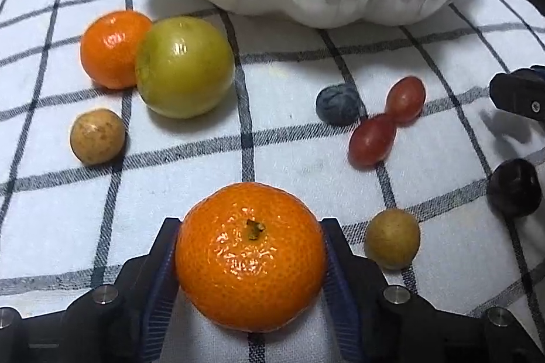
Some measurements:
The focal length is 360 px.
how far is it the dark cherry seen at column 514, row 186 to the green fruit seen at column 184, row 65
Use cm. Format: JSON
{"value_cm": 15.6}
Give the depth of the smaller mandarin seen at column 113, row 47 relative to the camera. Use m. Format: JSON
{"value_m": 0.170}
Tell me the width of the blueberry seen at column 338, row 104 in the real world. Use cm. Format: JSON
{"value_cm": 2.3}
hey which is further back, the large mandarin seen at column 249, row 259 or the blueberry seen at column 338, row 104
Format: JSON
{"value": "blueberry"}
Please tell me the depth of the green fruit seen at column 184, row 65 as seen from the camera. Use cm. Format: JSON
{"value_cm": 14.8}
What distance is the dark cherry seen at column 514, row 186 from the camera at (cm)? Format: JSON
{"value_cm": 12.8}
